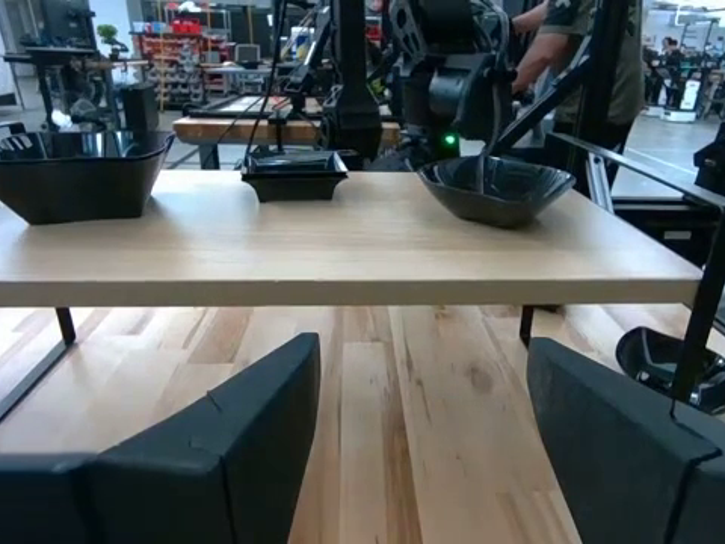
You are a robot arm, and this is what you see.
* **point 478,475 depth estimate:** 305 millimeters
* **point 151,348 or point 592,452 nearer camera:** point 592,452
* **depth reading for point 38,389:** 392 millimeters
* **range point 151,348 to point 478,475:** 300 millimeters
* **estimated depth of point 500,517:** 276 millimeters
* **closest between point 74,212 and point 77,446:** point 74,212
